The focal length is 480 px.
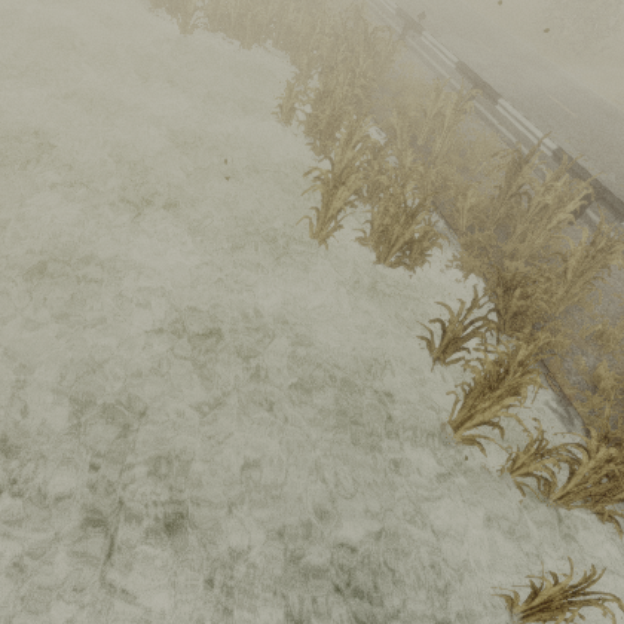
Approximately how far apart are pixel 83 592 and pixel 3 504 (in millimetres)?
1173

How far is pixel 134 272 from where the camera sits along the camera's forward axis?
7.04 meters

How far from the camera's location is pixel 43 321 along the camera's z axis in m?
5.98

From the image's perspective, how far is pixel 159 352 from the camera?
624 centimetres

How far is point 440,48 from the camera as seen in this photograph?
49.8ft

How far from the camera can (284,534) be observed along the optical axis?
524cm

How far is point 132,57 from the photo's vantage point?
469 inches

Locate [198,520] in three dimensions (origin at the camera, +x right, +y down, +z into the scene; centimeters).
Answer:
(-121, 217, 503)

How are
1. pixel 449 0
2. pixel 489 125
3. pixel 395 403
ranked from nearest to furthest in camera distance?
1. pixel 395 403
2. pixel 489 125
3. pixel 449 0

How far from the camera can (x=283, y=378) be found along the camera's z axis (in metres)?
6.60

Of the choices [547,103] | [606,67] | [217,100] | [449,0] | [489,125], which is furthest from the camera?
[449,0]

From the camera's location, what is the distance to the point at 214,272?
7570 mm

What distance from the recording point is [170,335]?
21.3 feet

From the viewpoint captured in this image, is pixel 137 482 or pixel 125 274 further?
pixel 125 274

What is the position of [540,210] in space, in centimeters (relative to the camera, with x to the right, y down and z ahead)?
(397, -183, 881)

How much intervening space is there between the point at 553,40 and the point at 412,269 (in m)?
20.5

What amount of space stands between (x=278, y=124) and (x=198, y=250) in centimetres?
493

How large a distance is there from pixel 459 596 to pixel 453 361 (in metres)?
2.84

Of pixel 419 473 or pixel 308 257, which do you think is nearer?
pixel 419 473

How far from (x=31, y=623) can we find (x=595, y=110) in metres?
19.9

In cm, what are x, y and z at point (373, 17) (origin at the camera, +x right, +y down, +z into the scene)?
(244, -1200, 1891)

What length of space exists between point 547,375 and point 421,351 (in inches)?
74.3
